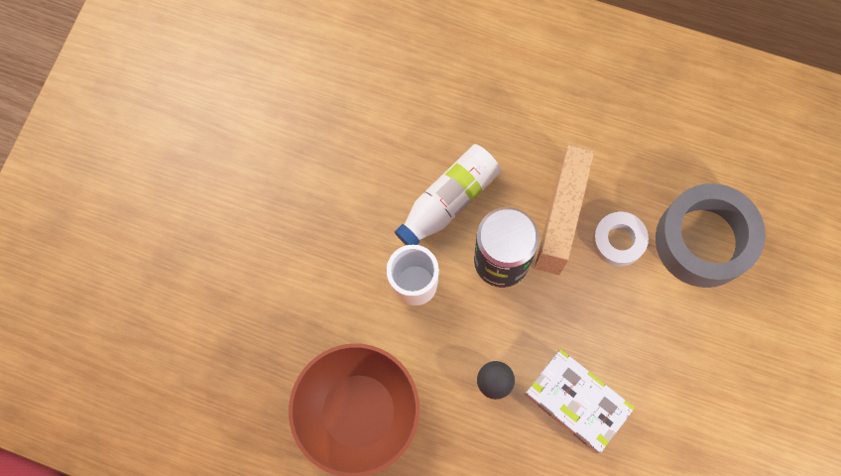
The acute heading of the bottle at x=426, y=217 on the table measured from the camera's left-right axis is 45°.
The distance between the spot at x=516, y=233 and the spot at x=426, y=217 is 13.0cm.
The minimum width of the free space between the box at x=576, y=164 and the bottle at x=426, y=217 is 6.7cm.
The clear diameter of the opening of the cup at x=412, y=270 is 4.8cm.
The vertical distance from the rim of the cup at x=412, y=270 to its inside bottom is 7.8cm.
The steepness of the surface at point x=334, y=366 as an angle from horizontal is 54°.
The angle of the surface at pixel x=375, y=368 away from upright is 42°.
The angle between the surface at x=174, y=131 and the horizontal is 0°.
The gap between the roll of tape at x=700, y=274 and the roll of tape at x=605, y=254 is 1.2cm.
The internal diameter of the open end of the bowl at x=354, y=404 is 13.5cm.
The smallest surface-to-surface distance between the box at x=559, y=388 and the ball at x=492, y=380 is 1.4cm.
